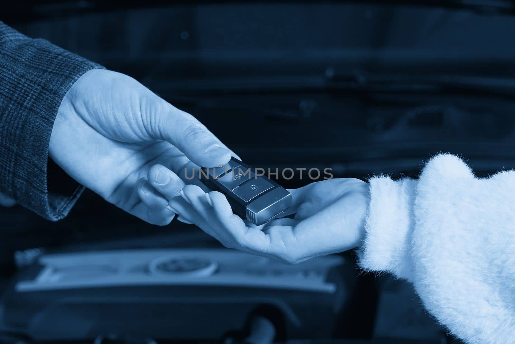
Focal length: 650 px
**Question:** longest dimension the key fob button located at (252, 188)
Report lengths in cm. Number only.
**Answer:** 2.8

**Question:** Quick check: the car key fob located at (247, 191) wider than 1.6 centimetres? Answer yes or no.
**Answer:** yes

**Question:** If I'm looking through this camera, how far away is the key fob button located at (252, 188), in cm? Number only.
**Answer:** 49.3

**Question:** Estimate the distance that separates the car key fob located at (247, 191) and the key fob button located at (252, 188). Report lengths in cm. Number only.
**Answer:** 0.6

